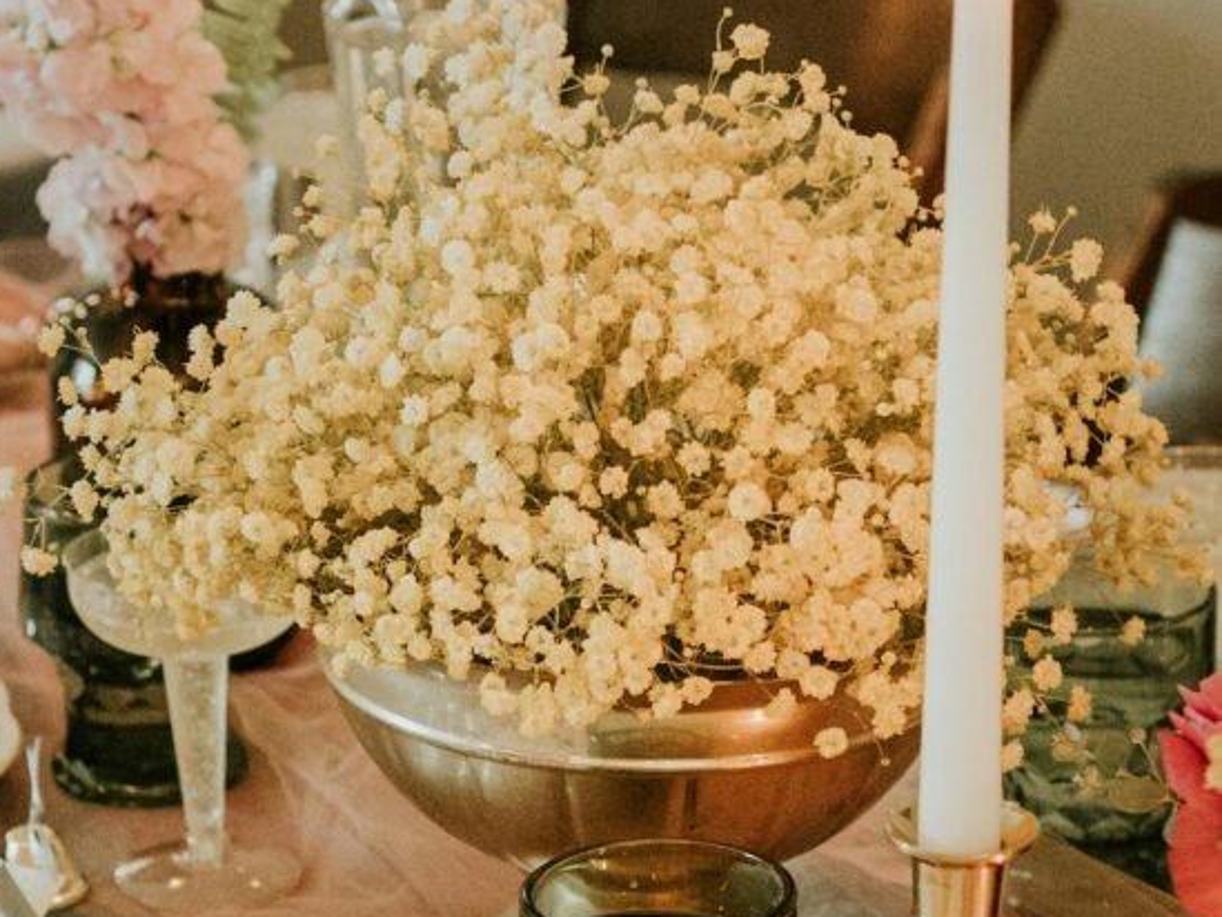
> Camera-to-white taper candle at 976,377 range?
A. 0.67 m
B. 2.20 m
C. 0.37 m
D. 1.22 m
D
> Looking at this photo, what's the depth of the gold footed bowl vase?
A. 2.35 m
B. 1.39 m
B
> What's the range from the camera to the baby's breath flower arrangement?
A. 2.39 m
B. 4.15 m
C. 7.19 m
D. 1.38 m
D
